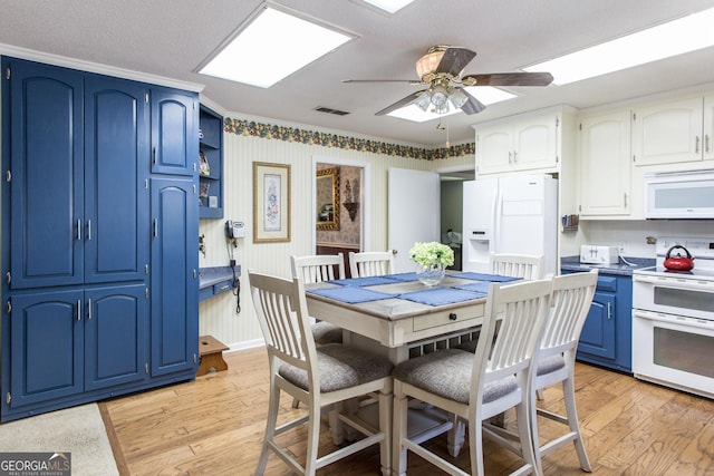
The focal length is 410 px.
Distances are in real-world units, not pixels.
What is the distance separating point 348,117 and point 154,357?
269 cm

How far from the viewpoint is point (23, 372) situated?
8.37 feet

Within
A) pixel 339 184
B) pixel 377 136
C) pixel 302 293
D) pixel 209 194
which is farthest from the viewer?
pixel 339 184

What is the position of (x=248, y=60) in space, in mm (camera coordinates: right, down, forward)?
(-712, -1161, 2711)

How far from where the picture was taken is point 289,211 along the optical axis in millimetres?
4332

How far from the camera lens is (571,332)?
2043 mm

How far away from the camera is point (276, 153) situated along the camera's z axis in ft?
13.8

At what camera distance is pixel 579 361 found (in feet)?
12.0

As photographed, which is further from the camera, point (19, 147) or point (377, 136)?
point (377, 136)

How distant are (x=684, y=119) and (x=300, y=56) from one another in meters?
2.97

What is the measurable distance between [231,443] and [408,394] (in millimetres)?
1125

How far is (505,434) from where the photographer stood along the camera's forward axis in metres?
2.11

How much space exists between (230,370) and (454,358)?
2185 millimetres

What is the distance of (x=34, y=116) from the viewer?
255 cm

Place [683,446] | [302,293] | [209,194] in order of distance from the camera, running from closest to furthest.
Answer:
[302,293] → [683,446] → [209,194]

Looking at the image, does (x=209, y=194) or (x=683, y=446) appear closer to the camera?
(x=683, y=446)

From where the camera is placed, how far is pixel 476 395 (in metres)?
1.60

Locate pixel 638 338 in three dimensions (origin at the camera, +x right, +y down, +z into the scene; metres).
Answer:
(2.18, 0.78, 3.21)

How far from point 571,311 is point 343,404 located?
4.25 ft

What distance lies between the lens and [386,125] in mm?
4363

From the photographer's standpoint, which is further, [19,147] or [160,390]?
[160,390]

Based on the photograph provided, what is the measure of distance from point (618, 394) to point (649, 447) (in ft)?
2.53

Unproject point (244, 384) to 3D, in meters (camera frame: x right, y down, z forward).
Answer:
(-0.86, 1.12, 3.17)
